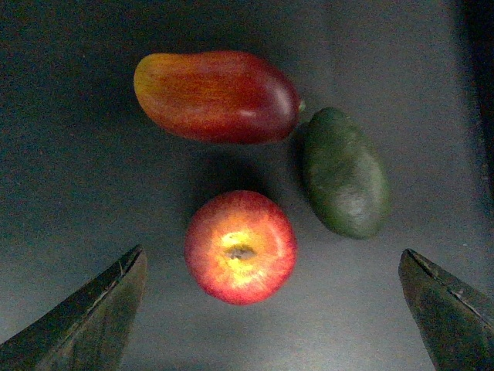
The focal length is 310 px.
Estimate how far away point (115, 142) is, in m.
0.24
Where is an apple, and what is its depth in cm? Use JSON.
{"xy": [241, 247], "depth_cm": 18.4}
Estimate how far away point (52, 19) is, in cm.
24.4
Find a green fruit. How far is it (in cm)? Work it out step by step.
Position in the image: (345, 172)
Endpoints: (312, 116), (372, 236)
Size in pixels = sqrt((372 - 312)^2 + (236 - 116)^2) = 134 px
True size: about 9.4 cm
Distance from the camera = focal length * true size / size in pixels = 310 * 9.4 / 134 = 21.7 cm
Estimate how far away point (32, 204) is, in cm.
23.9
